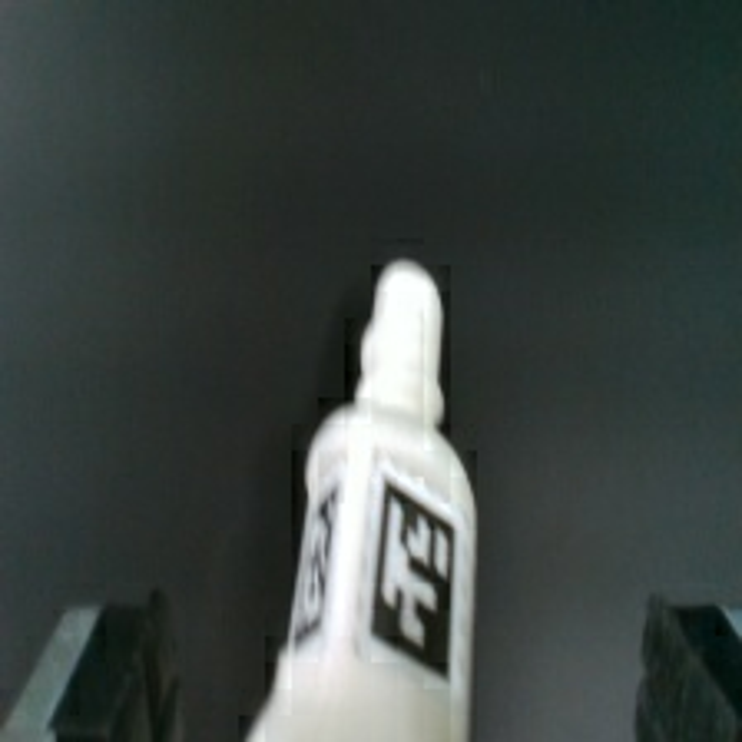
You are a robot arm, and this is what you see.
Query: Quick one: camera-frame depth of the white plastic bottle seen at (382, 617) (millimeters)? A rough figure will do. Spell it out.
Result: One hundred eleven millimetres
